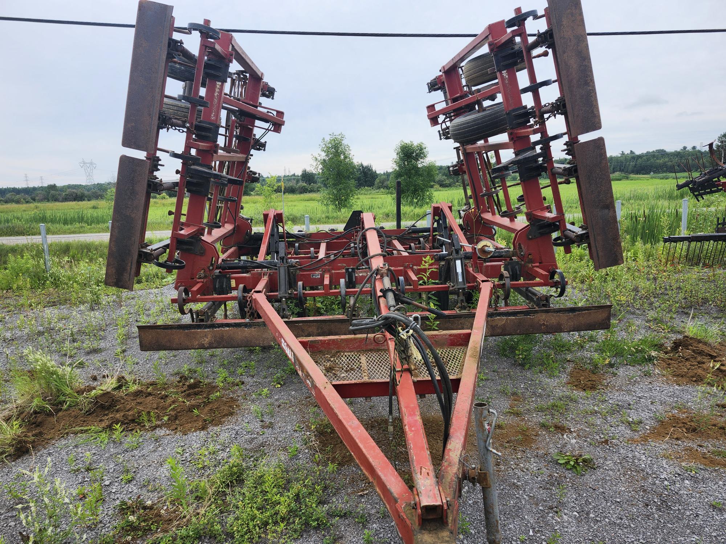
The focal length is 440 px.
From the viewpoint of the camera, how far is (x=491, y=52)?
190 inches

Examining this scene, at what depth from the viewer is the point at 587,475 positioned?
9.84 ft

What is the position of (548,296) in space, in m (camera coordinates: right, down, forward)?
(1.85, 0.24, 4.39)

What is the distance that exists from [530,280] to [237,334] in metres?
3.21

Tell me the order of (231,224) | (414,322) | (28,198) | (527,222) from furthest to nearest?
(28,198) > (231,224) > (527,222) > (414,322)

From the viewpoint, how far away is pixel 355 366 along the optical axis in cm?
336

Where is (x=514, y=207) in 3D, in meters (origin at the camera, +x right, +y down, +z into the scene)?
(1.88, -0.80, 5.45)

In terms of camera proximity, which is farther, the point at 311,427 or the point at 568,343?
the point at 568,343

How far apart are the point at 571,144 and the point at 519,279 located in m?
1.54

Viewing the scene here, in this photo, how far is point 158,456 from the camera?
3389 millimetres

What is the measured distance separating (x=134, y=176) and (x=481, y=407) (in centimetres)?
377

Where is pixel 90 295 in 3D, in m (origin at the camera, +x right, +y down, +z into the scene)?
(-4.94, 0.42, 8.01)

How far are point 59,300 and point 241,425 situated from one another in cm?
684

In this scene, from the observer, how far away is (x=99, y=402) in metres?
4.21

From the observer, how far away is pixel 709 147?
26.2ft

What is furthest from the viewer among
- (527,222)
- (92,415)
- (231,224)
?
(231,224)

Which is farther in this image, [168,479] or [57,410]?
[57,410]

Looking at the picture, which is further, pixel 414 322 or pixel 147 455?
pixel 147 455

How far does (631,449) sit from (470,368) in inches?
67.3

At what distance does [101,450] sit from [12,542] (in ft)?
3.01

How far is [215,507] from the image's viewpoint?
9.11 ft

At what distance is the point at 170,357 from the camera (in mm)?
5570

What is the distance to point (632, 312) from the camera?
6492 mm
